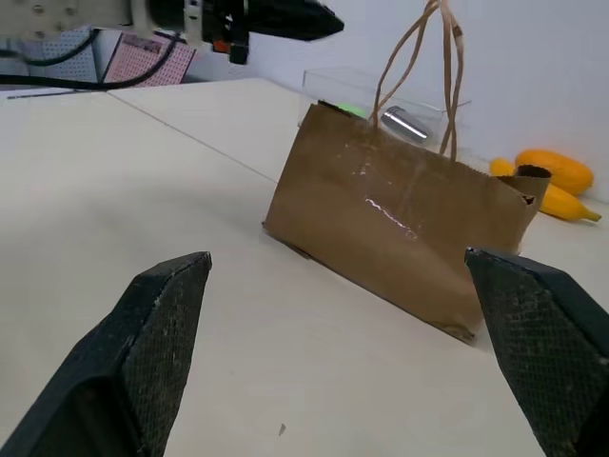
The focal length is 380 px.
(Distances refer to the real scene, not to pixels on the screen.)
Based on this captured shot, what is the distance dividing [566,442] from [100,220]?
363 mm

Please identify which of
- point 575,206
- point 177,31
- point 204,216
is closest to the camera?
point 177,31

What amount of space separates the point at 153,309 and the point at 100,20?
262 mm

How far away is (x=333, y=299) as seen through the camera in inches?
12.15

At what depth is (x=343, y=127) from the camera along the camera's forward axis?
31.2cm

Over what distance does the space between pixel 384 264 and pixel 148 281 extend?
0.843ft

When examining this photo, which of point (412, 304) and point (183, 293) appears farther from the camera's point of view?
point (412, 304)

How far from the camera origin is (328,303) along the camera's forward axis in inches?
11.98

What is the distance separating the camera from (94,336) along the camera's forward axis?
0.06 metres

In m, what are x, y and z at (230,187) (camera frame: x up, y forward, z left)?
(0.048, 0.435, 0.079)

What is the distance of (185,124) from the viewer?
584mm

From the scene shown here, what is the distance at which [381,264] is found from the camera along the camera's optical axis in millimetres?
312

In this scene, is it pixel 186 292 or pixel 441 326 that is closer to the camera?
pixel 186 292

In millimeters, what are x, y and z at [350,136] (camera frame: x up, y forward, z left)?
(76, 310, -42)

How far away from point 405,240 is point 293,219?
0.10 metres

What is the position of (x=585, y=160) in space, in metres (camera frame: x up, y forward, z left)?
(0.109, 0.593, -0.457)

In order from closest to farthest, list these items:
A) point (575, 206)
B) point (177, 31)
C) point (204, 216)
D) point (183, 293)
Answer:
point (183, 293) → point (177, 31) → point (204, 216) → point (575, 206)

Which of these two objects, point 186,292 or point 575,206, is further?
point 575,206

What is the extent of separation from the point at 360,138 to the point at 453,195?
0.282 ft

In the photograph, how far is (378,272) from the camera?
315 mm

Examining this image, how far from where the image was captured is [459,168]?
0.28m

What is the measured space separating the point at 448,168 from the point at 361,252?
0.316 feet

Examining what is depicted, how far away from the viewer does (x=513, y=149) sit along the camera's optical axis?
2.104 feet
